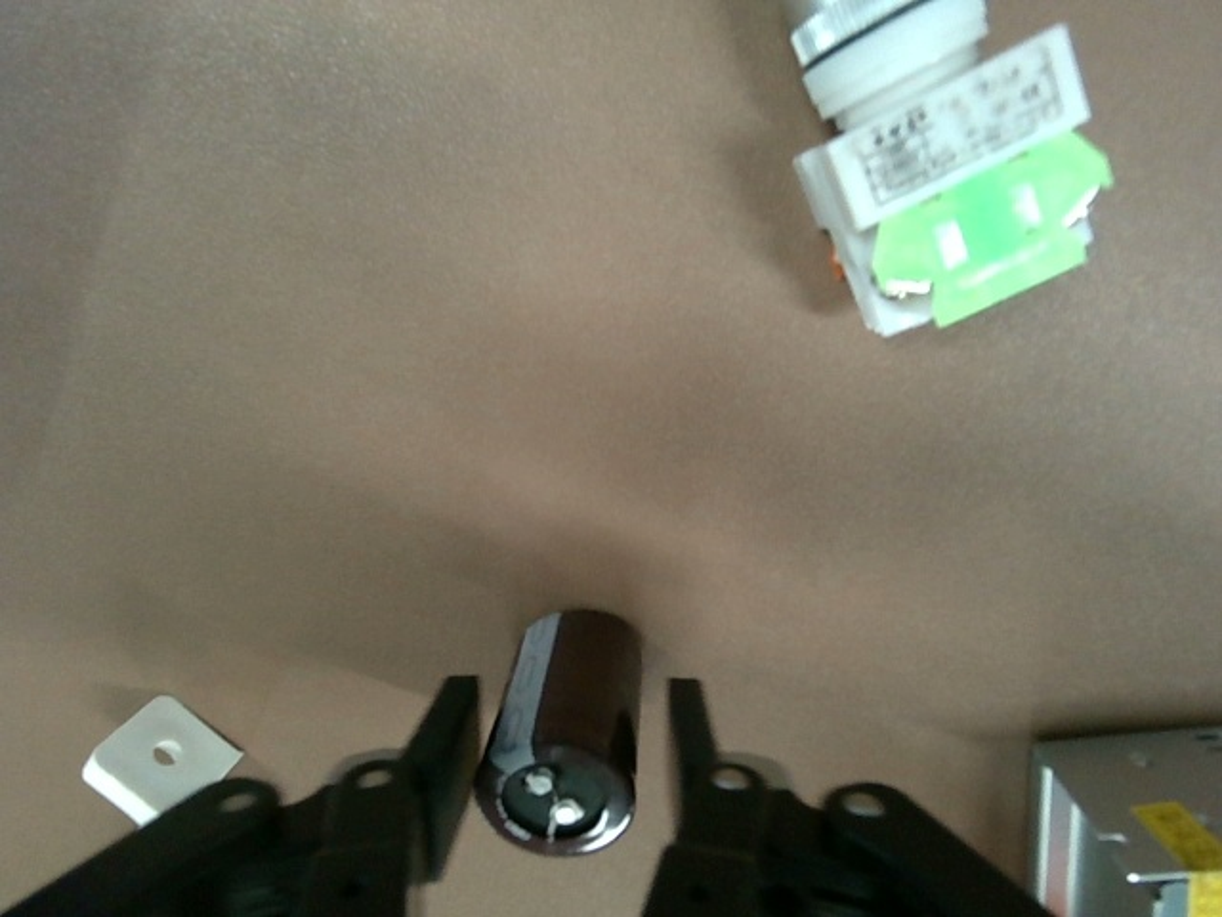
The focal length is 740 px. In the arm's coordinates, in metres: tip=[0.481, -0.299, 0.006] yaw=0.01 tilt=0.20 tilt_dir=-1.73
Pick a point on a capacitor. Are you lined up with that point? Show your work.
Capacitor: pixel (558, 768)
Where the gripper would land: (570, 746)
Gap right in the image: about 0.002 m
Gap up in the image: about 0.022 m, ignoring height (the point only appears below the landing spot because of the viewpoint)
Image right, in the arm's axes = (cos(yaw), sin(yaw)) = (cos(0.01), sin(0.01)) = (1.000, 0.010)
Image up, in the arm's axes = (-sin(yaw), cos(yaw)) = (-0.010, 1.000)
Move = gap right * image right + gap up * image up = 0.002 * (1.000, 0.010) + 0.022 * (-0.010, 1.000) = (0.002, 0.022) m
New position = tip + move = (0.481, -0.299) + (0.002, 0.022) = (0.483, -0.277) m
Length of the move = sqrt(0.002^2 + 0.022^2) = 0.022 m
Lined up (within 0.02 m)? 0.022 >= 0.02, so no
